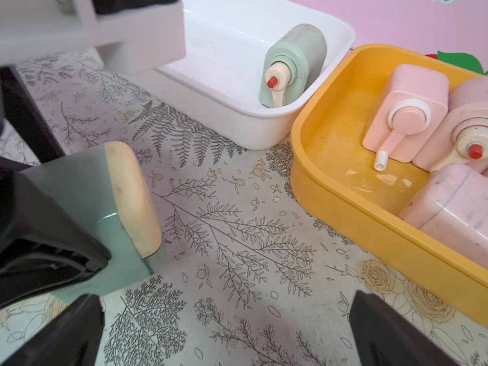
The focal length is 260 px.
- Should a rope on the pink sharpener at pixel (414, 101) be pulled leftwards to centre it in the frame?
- yes
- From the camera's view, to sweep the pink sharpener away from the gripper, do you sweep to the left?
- no
